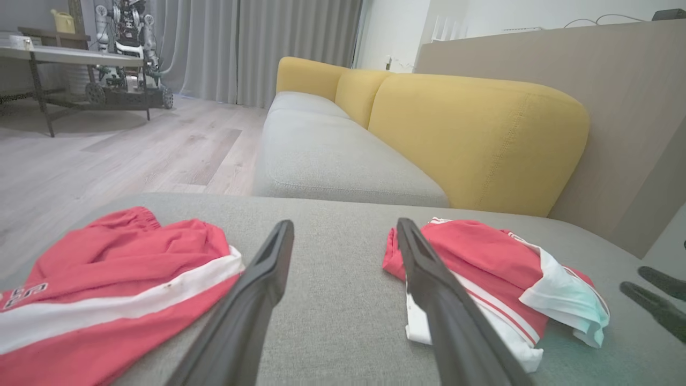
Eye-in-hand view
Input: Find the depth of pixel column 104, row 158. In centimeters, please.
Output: 132 centimetres
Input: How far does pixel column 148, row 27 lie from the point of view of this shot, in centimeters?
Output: 222 centimetres
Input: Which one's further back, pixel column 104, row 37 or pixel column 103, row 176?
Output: Pixel column 104, row 37
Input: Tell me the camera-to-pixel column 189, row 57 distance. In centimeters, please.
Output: 317 centimetres
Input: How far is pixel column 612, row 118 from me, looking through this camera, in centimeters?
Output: 69 centimetres
